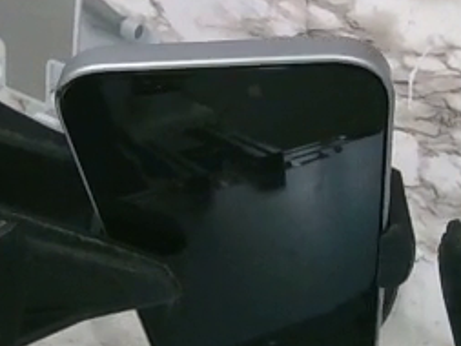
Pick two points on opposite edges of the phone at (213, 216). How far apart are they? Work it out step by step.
Actual size ≈ 6.8 cm
Opposite edges: (99, 216), (385, 216)
Size in pixels = 385 − 99 = 286 px
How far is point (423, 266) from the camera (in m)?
0.386
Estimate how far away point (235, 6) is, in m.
0.447
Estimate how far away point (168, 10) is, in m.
0.456
